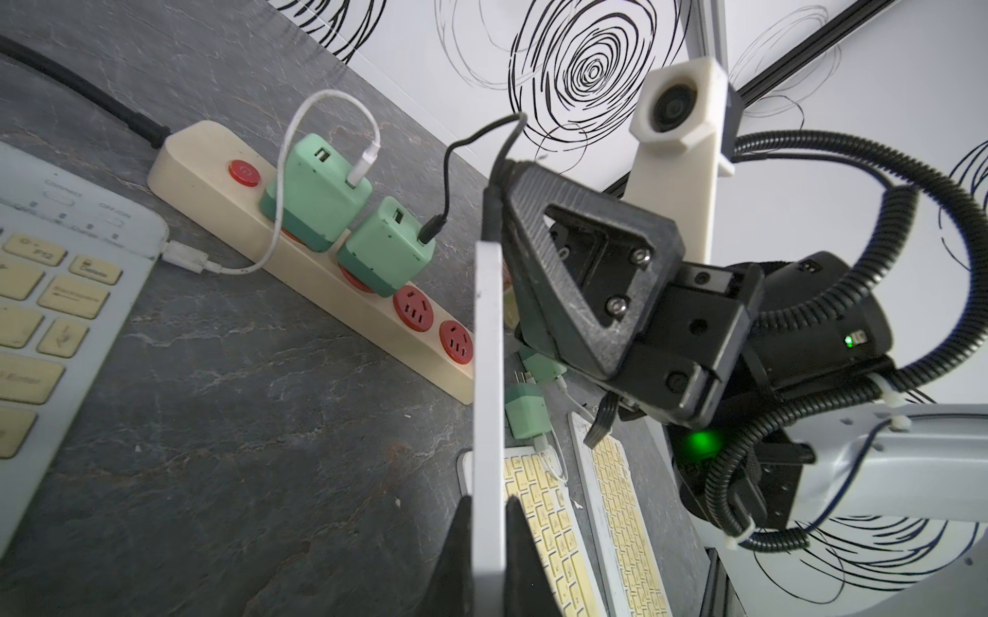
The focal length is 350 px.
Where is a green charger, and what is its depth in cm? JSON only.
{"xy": [387, 250], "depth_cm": 20.1}
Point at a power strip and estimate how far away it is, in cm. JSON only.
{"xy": [196, 160], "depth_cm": 17.8}
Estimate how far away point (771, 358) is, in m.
0.18
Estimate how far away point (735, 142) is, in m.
0.17
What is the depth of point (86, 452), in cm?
12.3
